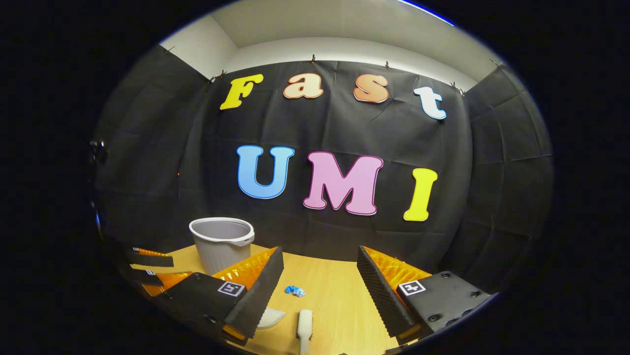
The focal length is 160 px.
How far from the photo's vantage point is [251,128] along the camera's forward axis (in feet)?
2.455

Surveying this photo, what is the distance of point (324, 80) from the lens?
2.389ft

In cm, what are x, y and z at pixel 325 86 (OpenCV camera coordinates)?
(4.9, -59.2, 72.3)

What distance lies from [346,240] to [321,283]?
26.7 centimetres

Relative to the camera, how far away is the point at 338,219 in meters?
0.690

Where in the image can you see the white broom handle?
(304,325)

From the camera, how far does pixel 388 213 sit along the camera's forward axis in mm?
666

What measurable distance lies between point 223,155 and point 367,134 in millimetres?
775

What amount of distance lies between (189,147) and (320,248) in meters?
0.998

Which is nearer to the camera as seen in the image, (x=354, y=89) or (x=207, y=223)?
(x=207, y=223)

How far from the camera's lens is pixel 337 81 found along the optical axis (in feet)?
2.383

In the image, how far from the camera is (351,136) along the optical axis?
0.691 meters

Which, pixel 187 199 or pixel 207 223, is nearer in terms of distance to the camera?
pixel 207 223

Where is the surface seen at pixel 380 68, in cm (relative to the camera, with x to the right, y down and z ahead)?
(42.5, -84.5, 71.4)

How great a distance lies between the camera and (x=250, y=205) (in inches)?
29.11

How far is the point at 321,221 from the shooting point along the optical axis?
69.9 cm

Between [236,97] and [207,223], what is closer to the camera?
[207,223]

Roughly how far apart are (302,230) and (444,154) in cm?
88.3
